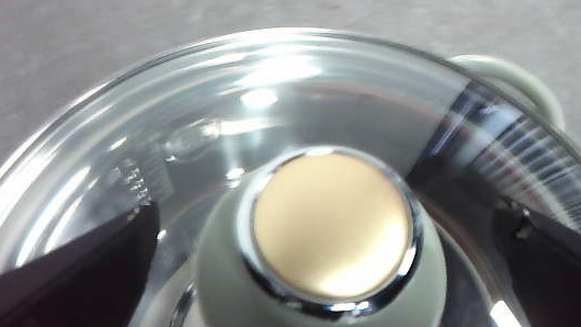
To grasp the lid near (170, 134), the jaws have to slide left.
Looking down the gripper's axis, the fingertips are behind the lid near (170, 134) by 8.3 cm.
